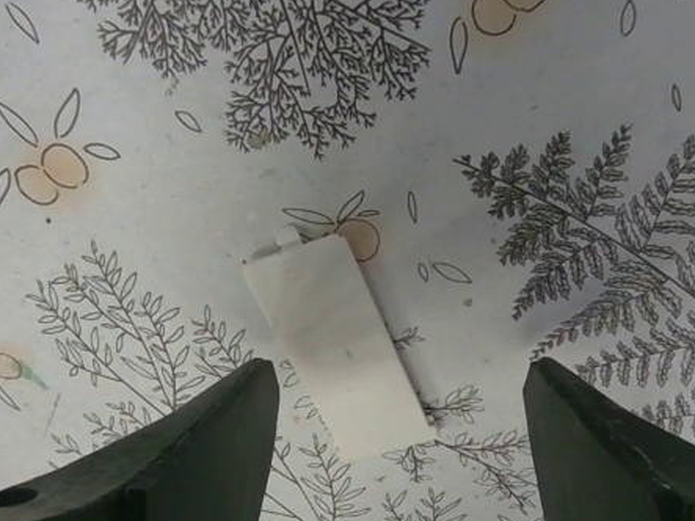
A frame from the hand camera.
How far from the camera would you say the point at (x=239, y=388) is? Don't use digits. five inches
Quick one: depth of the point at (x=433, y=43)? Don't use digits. five inches
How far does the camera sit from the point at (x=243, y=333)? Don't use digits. six inches
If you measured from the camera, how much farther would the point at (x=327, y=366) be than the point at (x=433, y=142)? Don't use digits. one inch
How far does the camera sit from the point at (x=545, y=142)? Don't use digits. five inches
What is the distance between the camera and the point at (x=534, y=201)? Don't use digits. five inches
